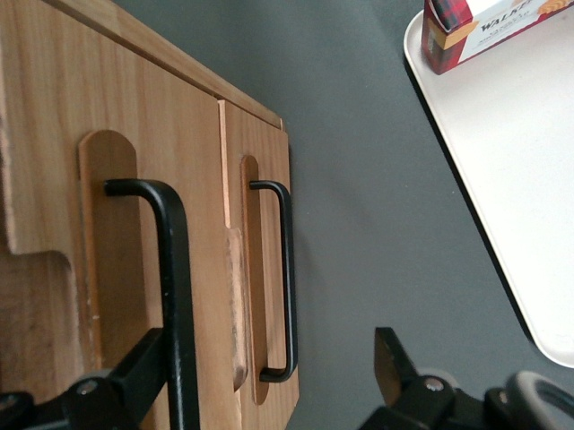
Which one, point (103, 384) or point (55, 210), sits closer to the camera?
point (103, 384)

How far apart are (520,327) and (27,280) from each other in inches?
16.01

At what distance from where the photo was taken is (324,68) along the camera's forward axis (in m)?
0.388

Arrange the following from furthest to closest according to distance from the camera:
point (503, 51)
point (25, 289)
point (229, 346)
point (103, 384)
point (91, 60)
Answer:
point (503, 51) → point (229, 346) → point (91, 60) → point (25, 289) → point (103, 384)

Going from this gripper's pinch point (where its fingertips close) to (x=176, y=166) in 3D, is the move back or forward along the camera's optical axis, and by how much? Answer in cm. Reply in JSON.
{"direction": "forward", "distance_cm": 4.5}

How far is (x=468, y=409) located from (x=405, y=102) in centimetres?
33.0

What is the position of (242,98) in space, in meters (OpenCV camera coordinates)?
(-0.042, -0.100, 0.295)

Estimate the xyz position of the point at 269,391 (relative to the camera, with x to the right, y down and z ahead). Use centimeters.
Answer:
(-2.0, 16.3, 31.6)

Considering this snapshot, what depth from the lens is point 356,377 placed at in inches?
15.89

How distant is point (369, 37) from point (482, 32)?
0.398ft

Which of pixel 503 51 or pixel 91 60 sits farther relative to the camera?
pixel 503 51

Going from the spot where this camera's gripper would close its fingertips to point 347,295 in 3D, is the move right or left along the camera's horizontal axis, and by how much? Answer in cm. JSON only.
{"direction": "right", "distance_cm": 7.5}

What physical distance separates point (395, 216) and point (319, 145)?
0.380 feet

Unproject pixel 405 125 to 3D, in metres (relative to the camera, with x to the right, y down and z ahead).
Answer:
(0.122, -0.095, 0.366)

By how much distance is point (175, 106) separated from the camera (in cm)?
20.1

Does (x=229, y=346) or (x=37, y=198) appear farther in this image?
(x=229, y=346)

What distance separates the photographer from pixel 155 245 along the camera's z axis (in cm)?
17.5

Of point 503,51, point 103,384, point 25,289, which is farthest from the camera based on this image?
point 503,51

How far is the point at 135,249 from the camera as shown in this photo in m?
0.162

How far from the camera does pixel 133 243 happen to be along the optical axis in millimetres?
161

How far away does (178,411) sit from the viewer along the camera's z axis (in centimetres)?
13.9

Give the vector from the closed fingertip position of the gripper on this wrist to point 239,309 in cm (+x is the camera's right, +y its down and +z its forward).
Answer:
(-3.0, 2.0, 11.4)

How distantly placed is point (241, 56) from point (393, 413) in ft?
1.385

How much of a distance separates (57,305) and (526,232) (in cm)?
38.2

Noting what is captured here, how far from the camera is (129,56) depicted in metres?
0.169

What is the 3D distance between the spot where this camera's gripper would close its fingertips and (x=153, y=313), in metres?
0.060

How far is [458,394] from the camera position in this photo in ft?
0.316
